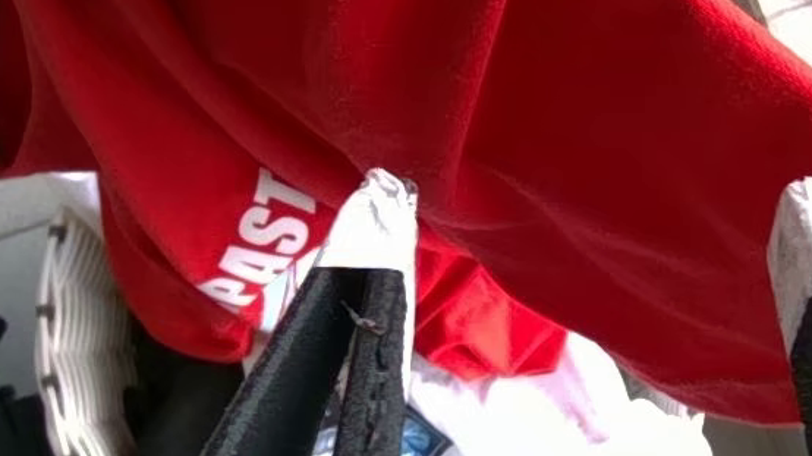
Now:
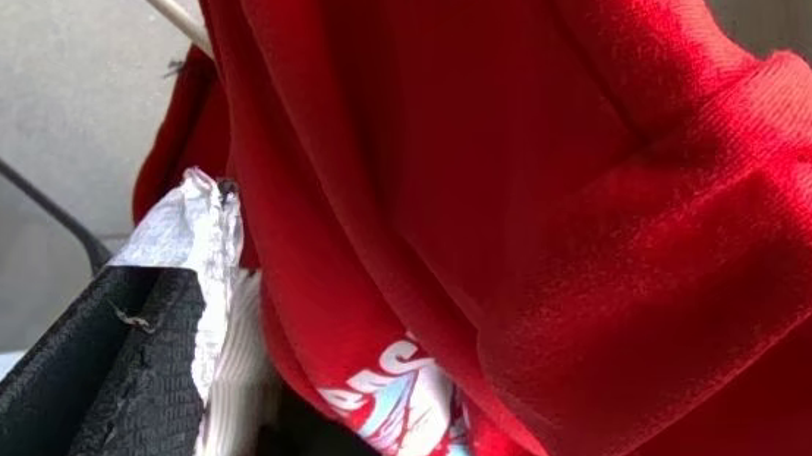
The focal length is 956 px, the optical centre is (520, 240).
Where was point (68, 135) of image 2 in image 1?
out of view
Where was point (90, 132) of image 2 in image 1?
out of view
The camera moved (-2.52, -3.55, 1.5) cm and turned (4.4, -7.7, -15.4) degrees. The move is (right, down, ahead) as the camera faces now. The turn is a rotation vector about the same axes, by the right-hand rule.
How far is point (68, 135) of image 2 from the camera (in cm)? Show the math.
In image 1: out of view, so can't triangulate
Estimated depth ≈ 87.6 cm
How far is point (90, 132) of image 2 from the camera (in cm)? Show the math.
In image 1: out of view, so can't triangulate
Estimated depth ≈ 87.8 cm
